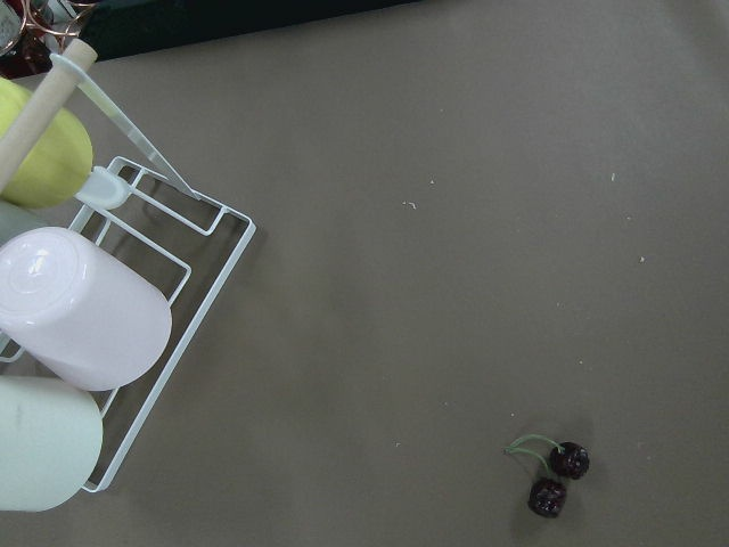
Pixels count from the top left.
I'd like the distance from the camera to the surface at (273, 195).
around 437 millimeters

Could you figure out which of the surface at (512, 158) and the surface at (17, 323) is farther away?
the surface at (512, 158)

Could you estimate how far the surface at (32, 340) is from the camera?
around 257 millimeters

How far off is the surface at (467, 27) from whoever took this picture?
around 472 millimeters

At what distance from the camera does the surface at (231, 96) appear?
around 462 millimeters

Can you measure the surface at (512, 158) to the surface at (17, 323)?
around 362 millimeters

